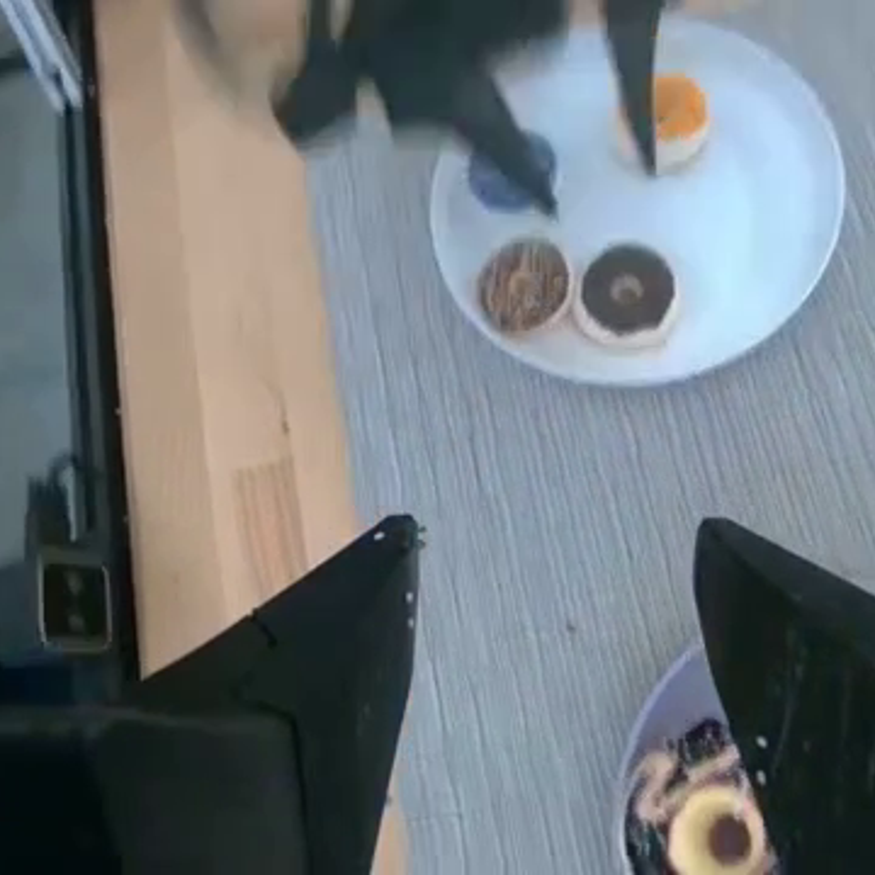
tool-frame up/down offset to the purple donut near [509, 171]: 5cm up.
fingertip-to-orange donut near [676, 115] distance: 34cm.
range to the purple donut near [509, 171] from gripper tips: 25cm.
